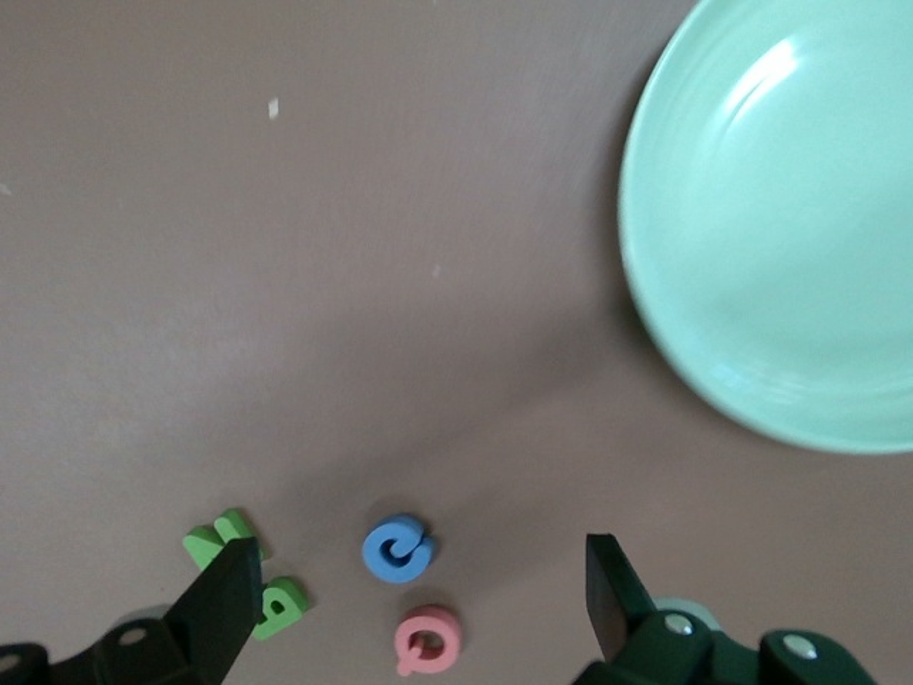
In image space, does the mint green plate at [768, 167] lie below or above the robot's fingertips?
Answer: Above
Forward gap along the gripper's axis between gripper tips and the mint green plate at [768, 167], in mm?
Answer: 67 millimetres
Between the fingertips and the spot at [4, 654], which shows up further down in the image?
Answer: The spot at [4, 654]
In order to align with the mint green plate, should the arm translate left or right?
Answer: Right
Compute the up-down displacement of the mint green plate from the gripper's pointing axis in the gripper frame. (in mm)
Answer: Up: 123 millimetres
